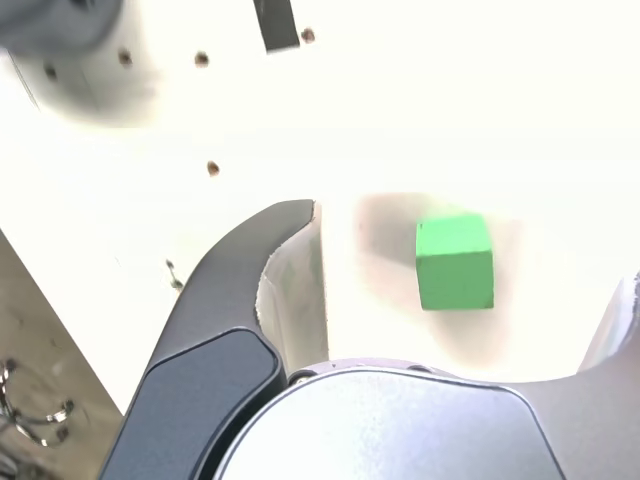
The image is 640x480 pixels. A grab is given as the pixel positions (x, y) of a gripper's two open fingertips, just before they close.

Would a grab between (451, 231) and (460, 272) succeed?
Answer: No

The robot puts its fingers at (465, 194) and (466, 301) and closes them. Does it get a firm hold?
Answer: Yes

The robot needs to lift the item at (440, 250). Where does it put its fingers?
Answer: [[400, 256], [507, 249]]

